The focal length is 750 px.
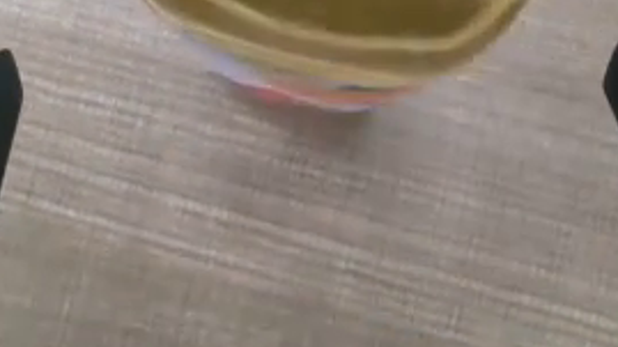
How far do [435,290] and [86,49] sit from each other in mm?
133

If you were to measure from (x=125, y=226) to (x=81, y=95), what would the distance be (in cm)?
4.4

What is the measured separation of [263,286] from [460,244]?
2.47 inches

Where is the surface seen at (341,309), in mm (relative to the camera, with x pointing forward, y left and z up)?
(240, -9, -42)

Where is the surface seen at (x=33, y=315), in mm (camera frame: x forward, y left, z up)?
(236, 87, -45)

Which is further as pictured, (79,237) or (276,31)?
(79,237)

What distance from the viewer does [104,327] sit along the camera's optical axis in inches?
9.32

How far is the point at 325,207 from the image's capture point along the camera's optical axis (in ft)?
0.78

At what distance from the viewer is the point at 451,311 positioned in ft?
0.79

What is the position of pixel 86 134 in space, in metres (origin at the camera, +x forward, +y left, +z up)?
(0.235, 0.071, 0.012)

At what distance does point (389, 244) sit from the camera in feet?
0.79

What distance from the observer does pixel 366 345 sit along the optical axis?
240 mm

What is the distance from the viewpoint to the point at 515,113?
0.791ft

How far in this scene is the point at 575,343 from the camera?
243 mm

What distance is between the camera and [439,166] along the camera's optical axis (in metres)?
0.24

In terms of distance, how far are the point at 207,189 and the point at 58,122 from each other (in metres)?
0.05

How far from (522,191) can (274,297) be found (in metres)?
0.08

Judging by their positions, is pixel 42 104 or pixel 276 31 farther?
pixel 42 104

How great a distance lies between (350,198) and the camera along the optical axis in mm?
239

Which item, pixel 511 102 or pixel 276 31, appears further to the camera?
pixel 511 102

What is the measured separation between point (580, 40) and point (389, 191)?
7.7 cm
